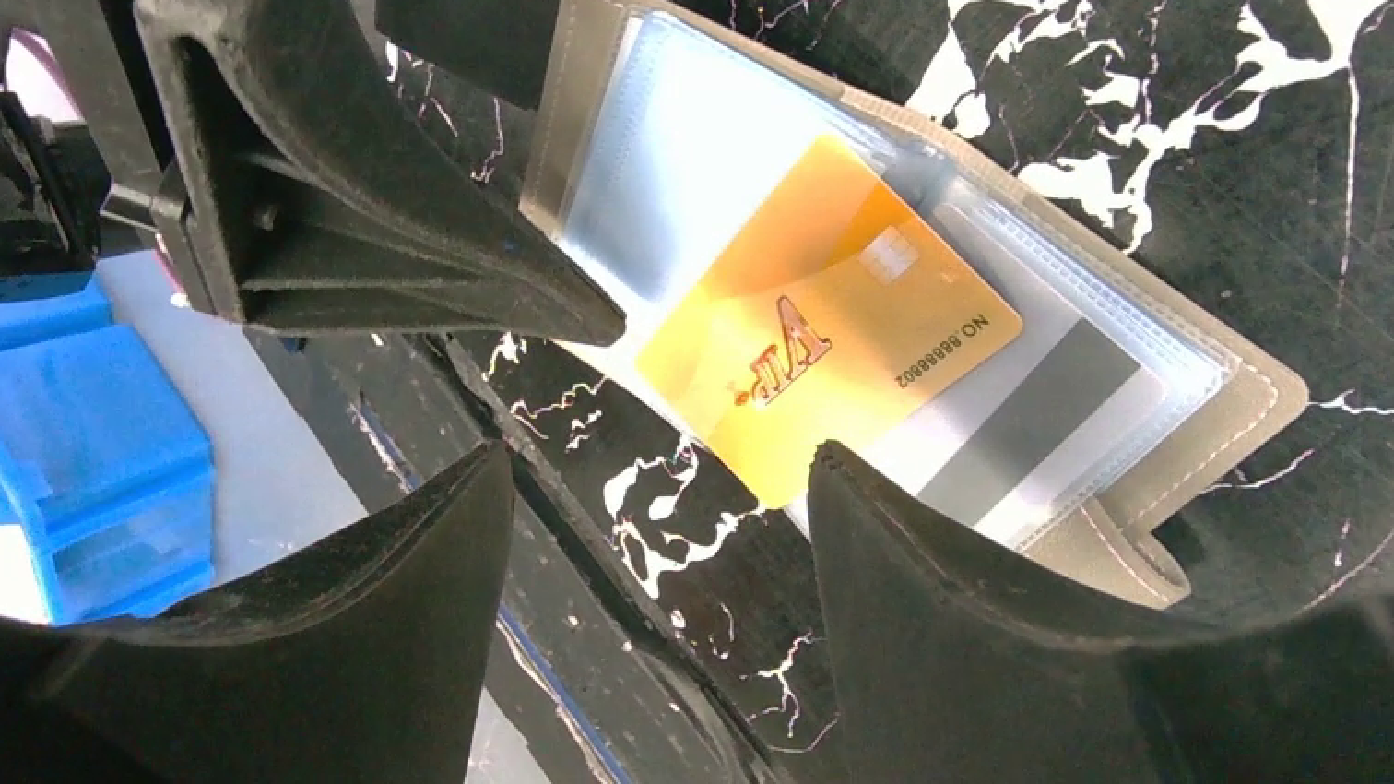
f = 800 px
Not the length, the width: how wide is the gold card near (838, 318) in cm? Digits only.
5.3
What depth does the camera see the gold card near (838, 318) at in cm? Digits only.
17.1
What's the depth to the card holder near (1125, 395) in cm? Digits only.
13.5
